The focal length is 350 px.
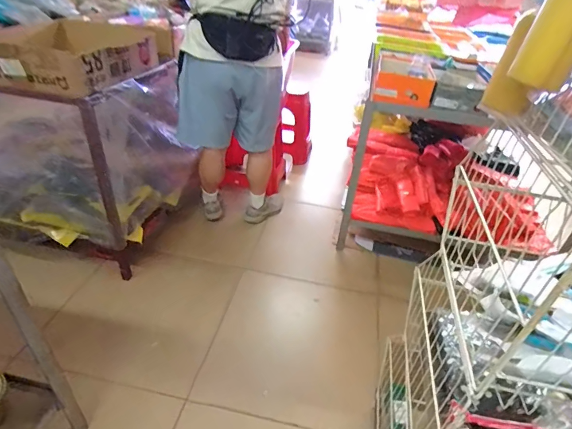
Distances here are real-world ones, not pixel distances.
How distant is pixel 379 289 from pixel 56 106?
195.8 centimetres

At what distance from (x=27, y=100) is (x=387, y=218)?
200.0 centimetres

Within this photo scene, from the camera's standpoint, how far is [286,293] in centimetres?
153.1

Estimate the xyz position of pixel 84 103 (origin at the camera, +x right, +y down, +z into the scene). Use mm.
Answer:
(-583, -321, 1049)

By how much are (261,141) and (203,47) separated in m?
0.49

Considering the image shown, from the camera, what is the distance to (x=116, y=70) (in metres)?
1.27

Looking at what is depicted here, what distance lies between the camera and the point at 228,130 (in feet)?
5.16

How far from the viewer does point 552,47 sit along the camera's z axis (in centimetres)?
35.3

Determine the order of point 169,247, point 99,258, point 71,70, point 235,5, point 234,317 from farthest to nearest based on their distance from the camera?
point 169,247
point 99,258
point 234,317
point 235,5
point 71,70

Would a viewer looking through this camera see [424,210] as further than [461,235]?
Yes

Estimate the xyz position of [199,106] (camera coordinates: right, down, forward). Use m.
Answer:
(-0.356, -0.448, 1.482)

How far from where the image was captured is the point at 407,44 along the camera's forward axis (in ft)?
5.89

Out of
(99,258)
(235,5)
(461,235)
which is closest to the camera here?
(461,235)

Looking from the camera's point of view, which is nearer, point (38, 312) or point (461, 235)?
point (461, 235)

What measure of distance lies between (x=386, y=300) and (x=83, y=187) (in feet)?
4.32

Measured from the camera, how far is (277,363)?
52.27 inches

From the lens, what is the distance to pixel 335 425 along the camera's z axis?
3.741 ft

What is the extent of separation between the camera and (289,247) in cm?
184.6

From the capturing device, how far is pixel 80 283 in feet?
4.84

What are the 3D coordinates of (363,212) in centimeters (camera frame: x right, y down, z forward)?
(36.3, -0.6, 163.7)

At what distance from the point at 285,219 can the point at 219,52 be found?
92.1cm

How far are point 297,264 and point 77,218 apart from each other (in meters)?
1.00

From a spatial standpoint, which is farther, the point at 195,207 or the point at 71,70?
the point at 195,207
